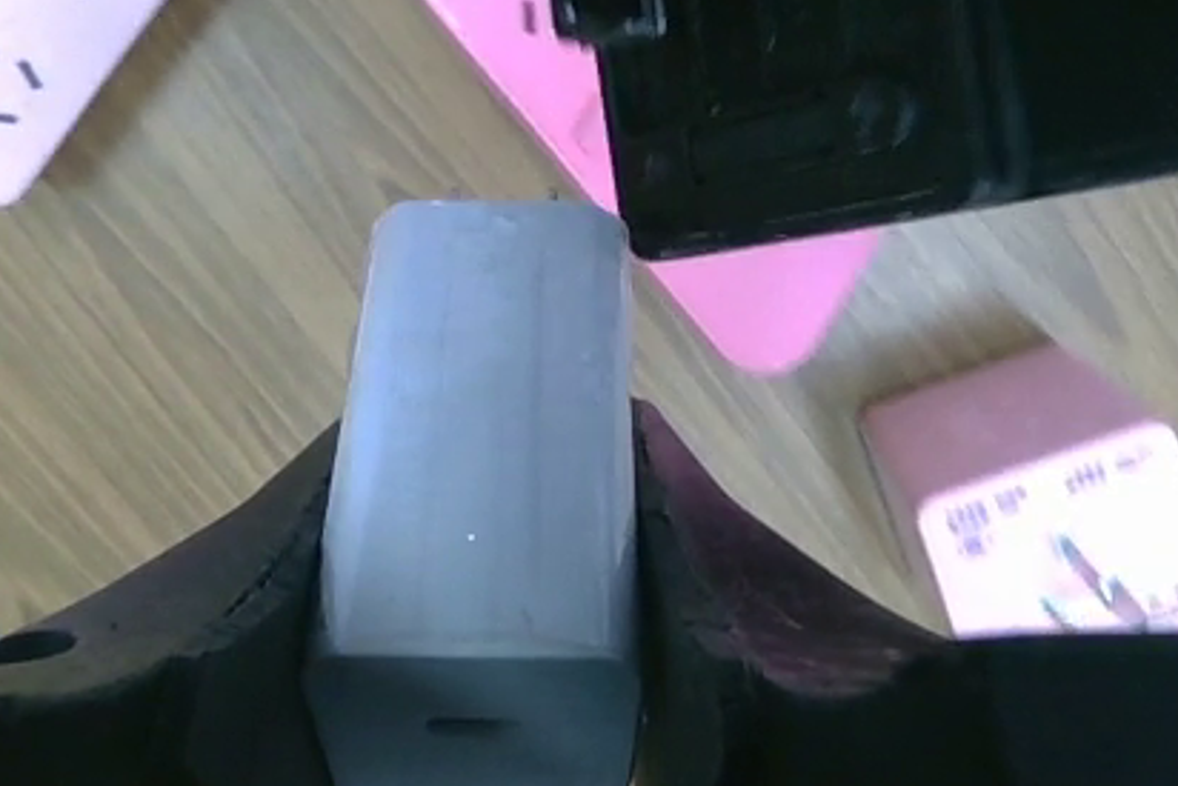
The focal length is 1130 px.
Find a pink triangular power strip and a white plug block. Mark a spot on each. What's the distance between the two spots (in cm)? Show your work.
Pink triangular power strip: pixel (767, 304), depth ≈ 26.4 cm
White plug block: pixel (473, 684), depth ≈ 9.6 cm
Offset across the image ≈ 6.5 cm
Depth offset = 26.4 − 9.6 = 16.8 cm
Total distance = √(offset across the image² + depth offset²) = √(6.5² + 16.8²) = 18.0 cm
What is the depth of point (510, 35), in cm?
26.2
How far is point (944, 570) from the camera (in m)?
0.255
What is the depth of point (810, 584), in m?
0.086
